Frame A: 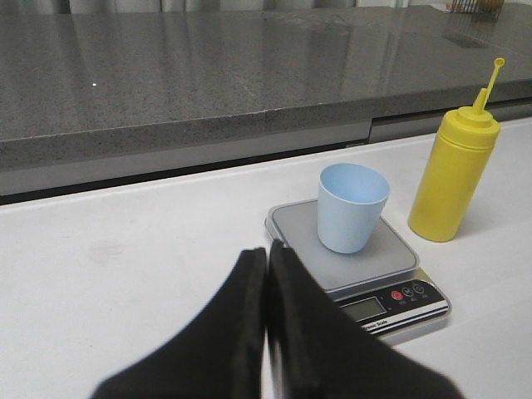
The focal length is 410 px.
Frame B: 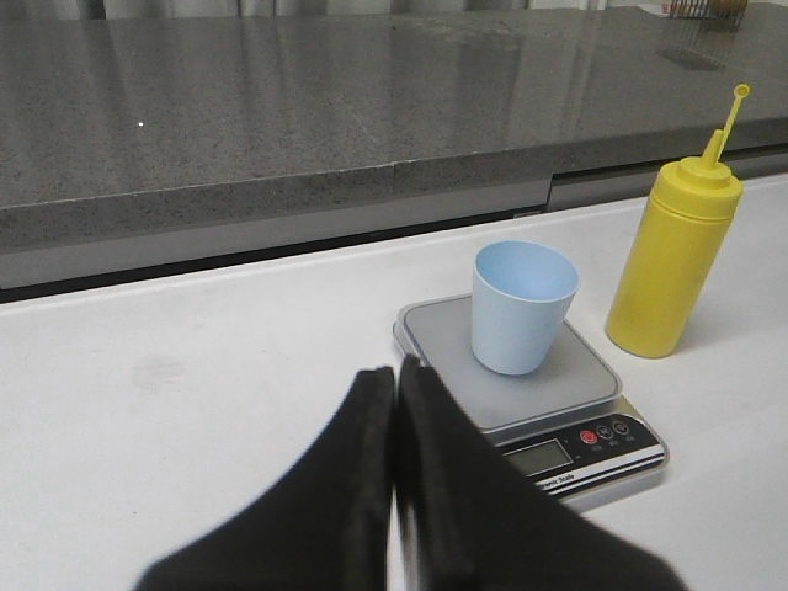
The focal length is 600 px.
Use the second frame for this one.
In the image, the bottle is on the right.
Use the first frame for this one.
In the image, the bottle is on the right.
